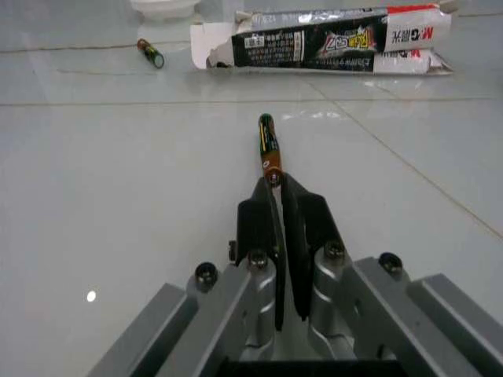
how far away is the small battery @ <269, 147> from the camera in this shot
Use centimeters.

Along the camera's viewing axis, the small battery @ <269, 147> is 14.6 cm out.

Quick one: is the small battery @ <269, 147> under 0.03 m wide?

Yes.

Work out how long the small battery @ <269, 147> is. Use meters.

The longest visible dimension of the small battery @ <269, 147> is 0.044 m.

